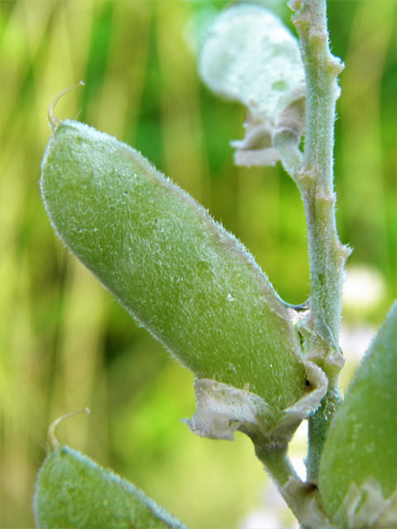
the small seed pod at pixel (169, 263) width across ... 0.6 cm
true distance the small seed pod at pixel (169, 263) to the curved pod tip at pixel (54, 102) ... 1.0 cm
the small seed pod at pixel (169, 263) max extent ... 1.8 cm
